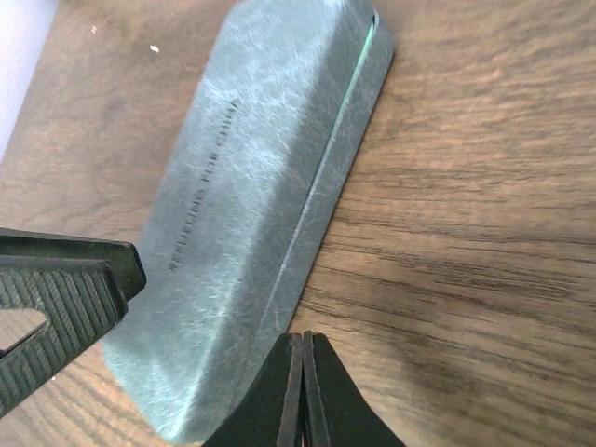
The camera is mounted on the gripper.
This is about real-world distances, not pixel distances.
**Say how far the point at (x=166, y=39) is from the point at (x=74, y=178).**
Straight line: 14 cm.

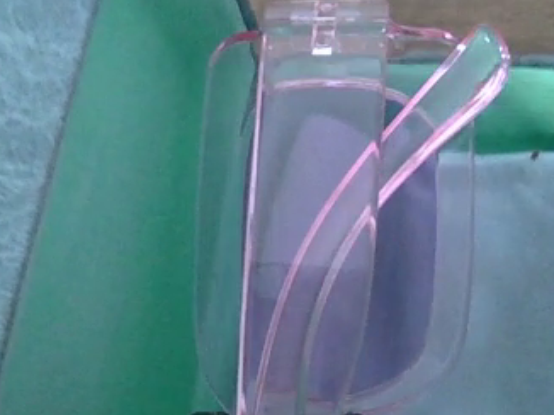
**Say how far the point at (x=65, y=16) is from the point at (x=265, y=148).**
Straight line: 4 cm.

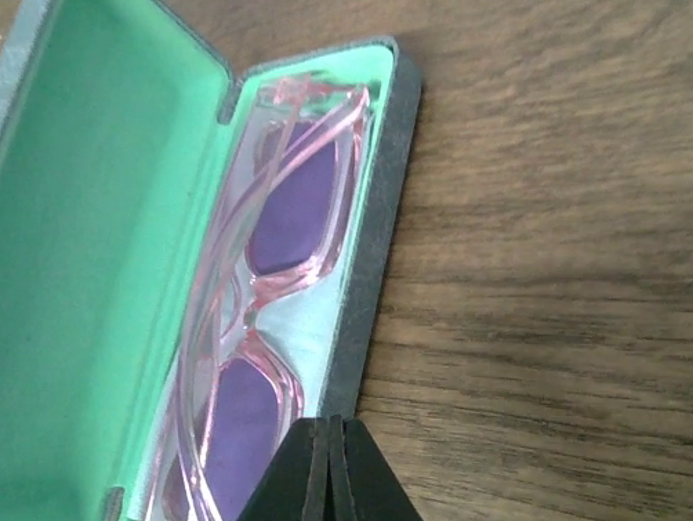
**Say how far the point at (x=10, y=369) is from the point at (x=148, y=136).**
Straight line: 8 cm.

